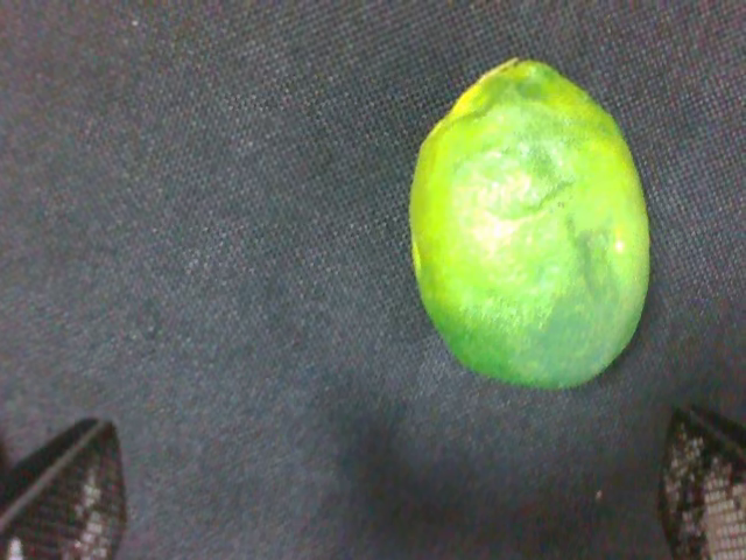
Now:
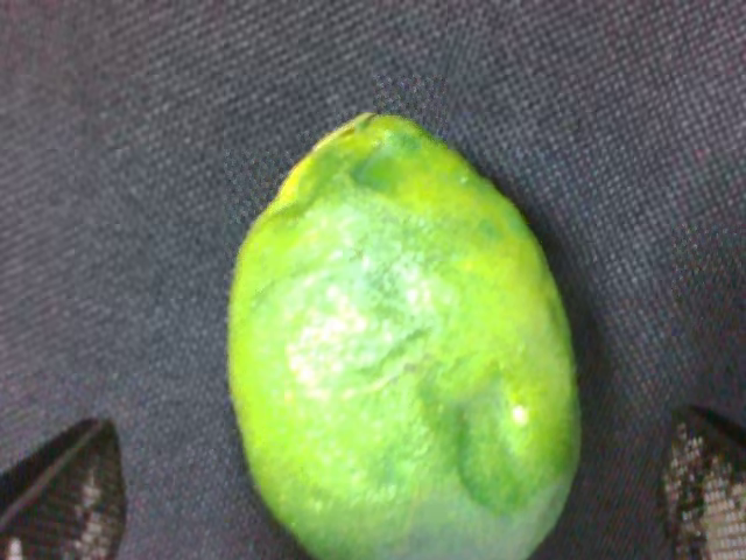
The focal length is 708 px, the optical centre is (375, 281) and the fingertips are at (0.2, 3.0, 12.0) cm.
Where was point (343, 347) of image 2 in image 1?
[516, 193]
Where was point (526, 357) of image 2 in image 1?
[627, 208]
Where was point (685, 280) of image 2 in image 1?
[703, 208]
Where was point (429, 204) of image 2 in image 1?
[568, 109]
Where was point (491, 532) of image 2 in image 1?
[599, 323]
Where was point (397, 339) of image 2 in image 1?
[551, 188]
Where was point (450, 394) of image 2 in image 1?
[583, 225]
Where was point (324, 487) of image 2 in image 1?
[497, 287]
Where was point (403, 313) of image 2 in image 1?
[555, 172]
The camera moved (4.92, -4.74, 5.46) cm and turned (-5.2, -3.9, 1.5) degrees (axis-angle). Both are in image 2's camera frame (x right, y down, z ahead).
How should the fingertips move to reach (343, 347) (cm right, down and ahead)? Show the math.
Match in image 1: (516, 193)
Lens distortion: small
Without the rotation = (516, 193) rotated by (5.2, 3.9, -1.5) degrees = (566, 120)
Disparity in y = 120 - 347 = -227 px
Pixels from centre = 120 - 281 = -161 px
Depth = (focal length · move down - pixels from centre · move ahead) / disparity = (708 · (-4.74) - (-161) · 5.46) / (-227) = (-3355.92 - (-879.06)) / (-227) = -2476.86 / (-227) = 10.9 cm
Right of the camera = (x - centre x) · depth / focal length = (343 - 375) · 10.9 / 708 = -0.5 cm
Down from the camera = (y - centre y) · depth / focal length = (347 - 281) · 10.9 / 708 = 1.0 cm
Offset = (right, down, depth) - fingertips = (-0.5, 1.0, 10.9) - (0.2, 3.0, 12.0) = (-0.7, -2.0, -1.1) cm
Between the fingers? no
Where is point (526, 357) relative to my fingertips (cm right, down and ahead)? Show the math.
Match in image 1: (627, 208)
Lens distortion: small
Without the rotation = (627, 208) rotated by (5.2, 3.9, -1.5) degrees = (684, 132)
Disparity in y = 132 - 357 = -225 px
Pixels from centre = 132 - 281 = -149 px
Depth = (focal length · move down - pixels from centre · move ahead) / disparity = (708 · (-4.74) - (-149) · 5.46) / (-225) = (-3355.92 - (-813.54)) / (-225) = -2542.38 / (-225) = 11.3 cm
Right of the camera = (x - centre x) · depth / focal length = (526 - 375) · 11.3 / 708 = 2.4 cm
Down from the camera = (y - centre y) · depth / focal length = (357 - 281) · 11.3 / 708 = 1.2 cm
Offset = (right, down, depth) - fingertips = (2.4, 1.2, 11.3) - (0.2, 3.0, 12.0) = (2.2, -1.8, -0.7) cm
Between the fingers? no
